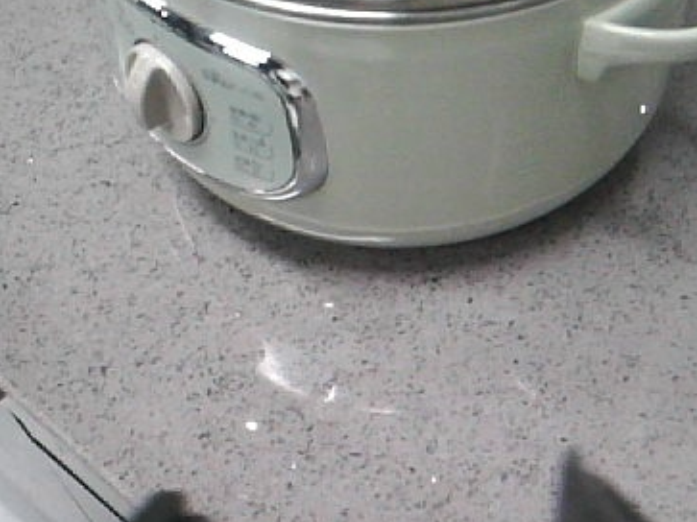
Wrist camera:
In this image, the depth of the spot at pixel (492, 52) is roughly thirty-one centimetres.
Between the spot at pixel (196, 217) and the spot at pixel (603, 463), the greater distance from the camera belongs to the spot at pixel (196, 217).
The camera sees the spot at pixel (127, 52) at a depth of thirty-six centimetres.
